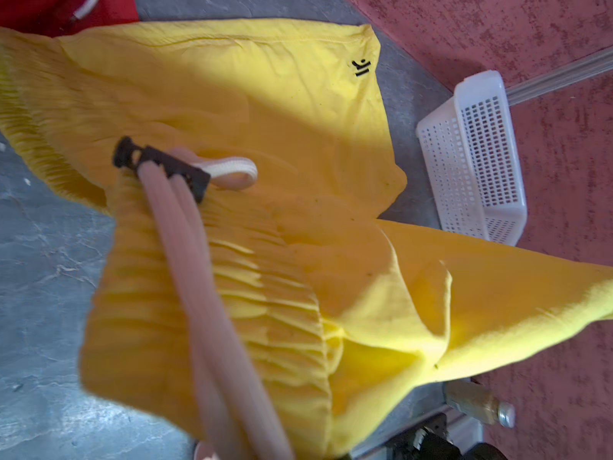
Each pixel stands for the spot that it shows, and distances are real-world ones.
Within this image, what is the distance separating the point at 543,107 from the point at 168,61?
0.870 metres

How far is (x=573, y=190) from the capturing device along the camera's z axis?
625mm

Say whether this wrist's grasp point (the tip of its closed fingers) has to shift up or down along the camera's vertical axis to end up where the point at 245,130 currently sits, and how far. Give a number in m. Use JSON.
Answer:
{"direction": "up", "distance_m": 0.165}

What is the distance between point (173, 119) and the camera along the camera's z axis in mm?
254

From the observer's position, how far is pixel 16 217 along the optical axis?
200 mm

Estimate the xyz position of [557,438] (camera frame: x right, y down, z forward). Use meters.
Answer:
(0.555, 0.432, 0.601)

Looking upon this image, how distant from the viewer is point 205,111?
0.930ft

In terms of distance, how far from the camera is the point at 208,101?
0.948 feet

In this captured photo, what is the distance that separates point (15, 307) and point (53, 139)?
0.450ft

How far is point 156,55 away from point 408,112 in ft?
1.607

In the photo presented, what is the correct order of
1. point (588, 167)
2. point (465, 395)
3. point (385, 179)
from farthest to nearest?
point (588, 167)
point (465, 395)
point (385, 179)

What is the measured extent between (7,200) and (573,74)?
1018mm

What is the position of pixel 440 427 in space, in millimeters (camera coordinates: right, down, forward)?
(282, 390, 560)

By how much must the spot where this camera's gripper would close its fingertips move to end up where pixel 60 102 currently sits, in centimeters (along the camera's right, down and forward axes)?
(-17.2, -13.6, 8.3)

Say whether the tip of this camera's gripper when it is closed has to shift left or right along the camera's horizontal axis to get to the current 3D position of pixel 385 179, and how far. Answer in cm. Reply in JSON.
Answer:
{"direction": "right", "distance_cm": 14.9}

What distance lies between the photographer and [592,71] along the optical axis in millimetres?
610

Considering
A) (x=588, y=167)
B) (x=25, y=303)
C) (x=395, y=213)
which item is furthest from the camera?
(x=588, y=167)

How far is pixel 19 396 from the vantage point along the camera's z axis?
19.7 cm

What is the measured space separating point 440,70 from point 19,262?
2.710ft

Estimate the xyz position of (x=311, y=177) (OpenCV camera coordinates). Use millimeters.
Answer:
(6, -70, 372)

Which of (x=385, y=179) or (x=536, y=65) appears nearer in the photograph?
(x=385, y=179)

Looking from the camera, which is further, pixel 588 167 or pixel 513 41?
pixel 588 167

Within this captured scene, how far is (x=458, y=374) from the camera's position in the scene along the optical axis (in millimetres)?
152

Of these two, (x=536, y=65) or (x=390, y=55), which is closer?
(x=390, y=55)

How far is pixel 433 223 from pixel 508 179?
25.2 cm

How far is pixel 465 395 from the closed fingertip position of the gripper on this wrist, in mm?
648

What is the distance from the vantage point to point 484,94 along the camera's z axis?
24.95 inches
